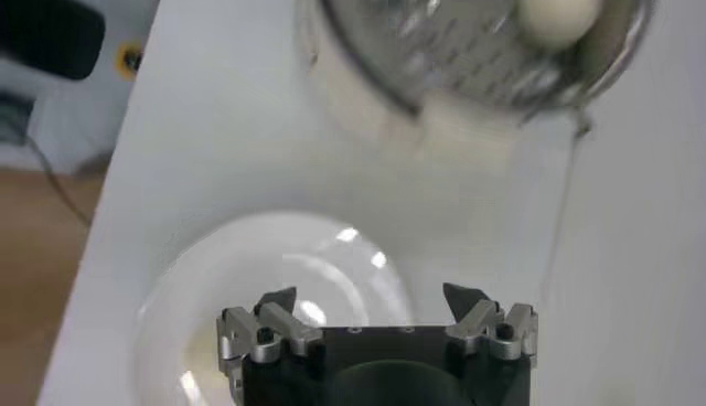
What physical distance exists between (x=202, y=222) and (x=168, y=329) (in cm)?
11.8

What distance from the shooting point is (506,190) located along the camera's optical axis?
0.522 meters

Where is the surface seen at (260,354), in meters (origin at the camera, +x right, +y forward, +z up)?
(-0.037, 0.143, -0.057)

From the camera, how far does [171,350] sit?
0.385m

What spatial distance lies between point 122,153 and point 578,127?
62.0 centimetres

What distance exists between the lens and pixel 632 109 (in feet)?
1.641

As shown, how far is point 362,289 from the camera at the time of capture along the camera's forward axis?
17.62 inches

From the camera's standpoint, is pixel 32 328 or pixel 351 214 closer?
pixel 351 214

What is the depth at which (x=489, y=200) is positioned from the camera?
20.19 inches

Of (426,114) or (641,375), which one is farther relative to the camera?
(641,375)

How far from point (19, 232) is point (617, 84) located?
134.6 centimetres

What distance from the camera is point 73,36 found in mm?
771

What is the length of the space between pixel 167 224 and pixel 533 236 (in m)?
0.489

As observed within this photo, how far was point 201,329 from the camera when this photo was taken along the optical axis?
39.6 centimetres

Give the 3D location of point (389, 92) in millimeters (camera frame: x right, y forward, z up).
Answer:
(28, 294, 95)

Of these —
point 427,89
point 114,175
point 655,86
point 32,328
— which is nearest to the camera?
point 427,89

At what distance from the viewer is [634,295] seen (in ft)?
1.412

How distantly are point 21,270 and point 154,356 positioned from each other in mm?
869

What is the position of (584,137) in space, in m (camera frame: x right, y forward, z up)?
(0.349, 0.551, 0.111)

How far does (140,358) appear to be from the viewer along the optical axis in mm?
370

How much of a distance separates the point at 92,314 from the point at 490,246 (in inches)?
19.17

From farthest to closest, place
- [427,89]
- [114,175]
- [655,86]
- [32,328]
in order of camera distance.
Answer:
1. [32,328]
2. [655,86]
3. [114,175]
4. [427,89]
